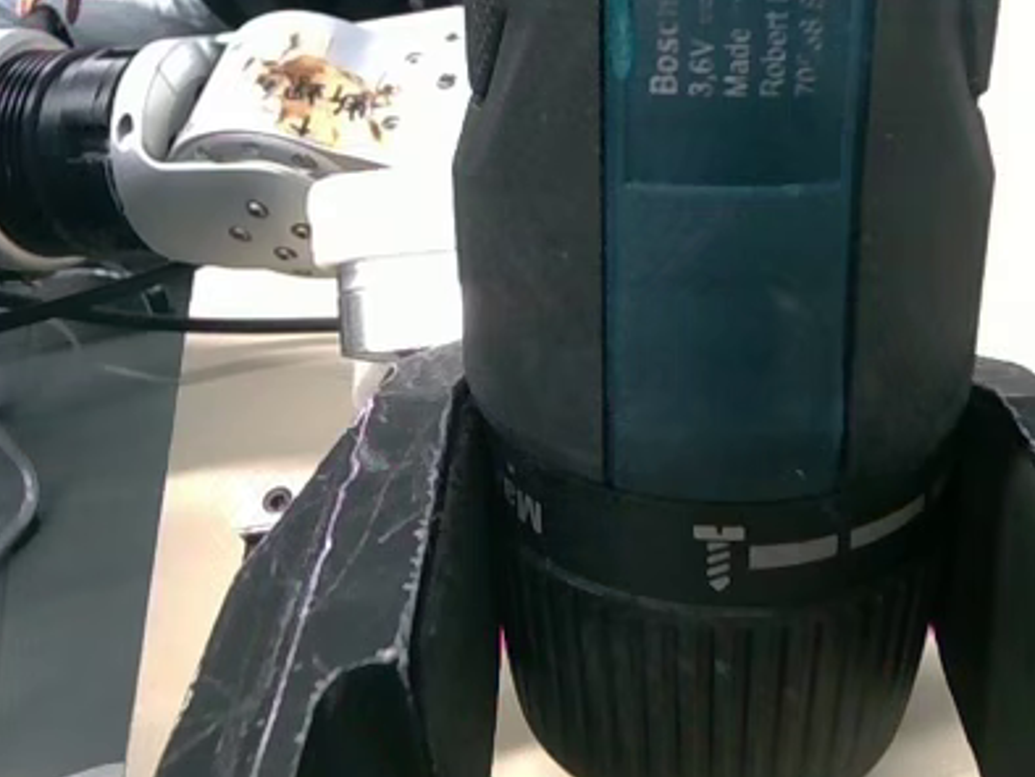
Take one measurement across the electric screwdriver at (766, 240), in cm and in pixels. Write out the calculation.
Actual size ~ 3.5 cm
Opposite edges: (458, 240), (983, 240)
Size in the image = 983 - 458 = 525 px
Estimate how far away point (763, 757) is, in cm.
7.8
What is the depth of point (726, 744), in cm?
7.7
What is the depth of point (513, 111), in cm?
6.4
